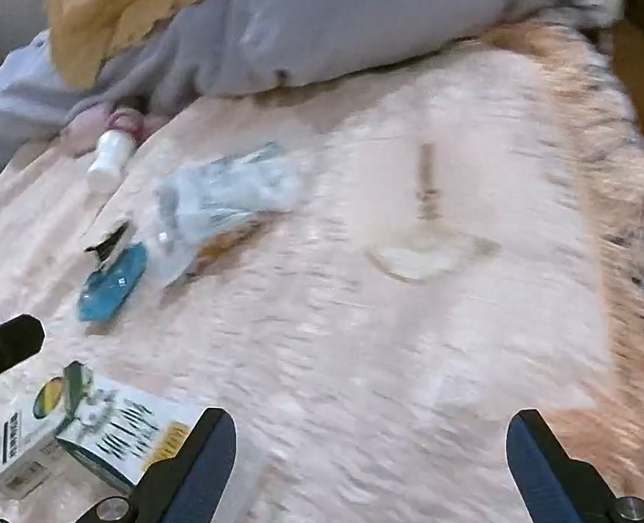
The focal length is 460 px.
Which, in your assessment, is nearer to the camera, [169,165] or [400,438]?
[400,438]

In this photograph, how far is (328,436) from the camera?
7.08 inches

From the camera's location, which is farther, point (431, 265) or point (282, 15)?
point (282, 15)

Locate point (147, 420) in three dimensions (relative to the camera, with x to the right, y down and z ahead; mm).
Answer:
(-78, 68, 182)

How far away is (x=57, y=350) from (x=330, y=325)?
0.256 meters

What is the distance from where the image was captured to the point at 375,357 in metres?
0.199

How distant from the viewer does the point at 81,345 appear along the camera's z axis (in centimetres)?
32.2

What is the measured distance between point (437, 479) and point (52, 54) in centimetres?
66.3

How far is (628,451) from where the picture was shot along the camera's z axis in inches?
4.73

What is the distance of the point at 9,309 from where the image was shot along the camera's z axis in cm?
40.4

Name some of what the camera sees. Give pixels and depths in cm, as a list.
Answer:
- cartons [95, 433]: 19.1 cm

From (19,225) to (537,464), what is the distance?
66.7 centimetres

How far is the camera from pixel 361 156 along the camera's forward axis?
0.304 metres

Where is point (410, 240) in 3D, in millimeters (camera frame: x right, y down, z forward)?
(47, -11, 239)

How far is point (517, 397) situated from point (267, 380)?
0.120 m

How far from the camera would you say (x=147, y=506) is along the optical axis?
0.072 m

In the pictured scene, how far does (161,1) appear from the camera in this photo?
0.415m

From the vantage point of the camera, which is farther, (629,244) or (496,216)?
(496,216)
